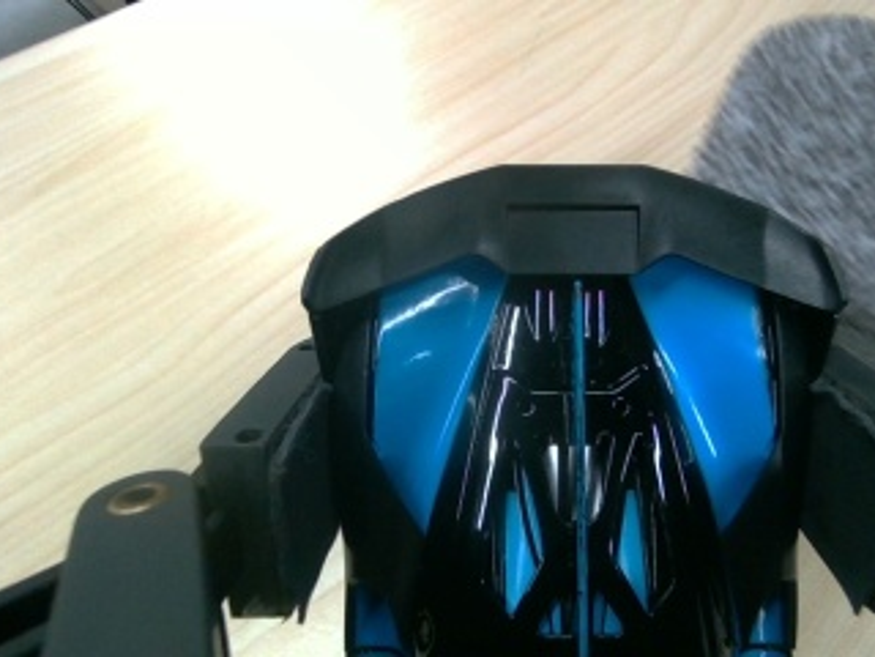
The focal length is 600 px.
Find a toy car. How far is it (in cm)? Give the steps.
Pixel: (570, 261)
Edge pixels: (340, 410), (808, 410)
Apparent size = 808 - 340 = 468 px
Physical size ≈ 5.9 cm
Distance = focal length · physical size / apparent size = 600 · 5.9 / 468 = 7.6 cm
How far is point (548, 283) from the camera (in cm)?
7.4
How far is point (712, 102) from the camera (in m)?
0.279
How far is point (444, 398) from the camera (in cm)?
7.3
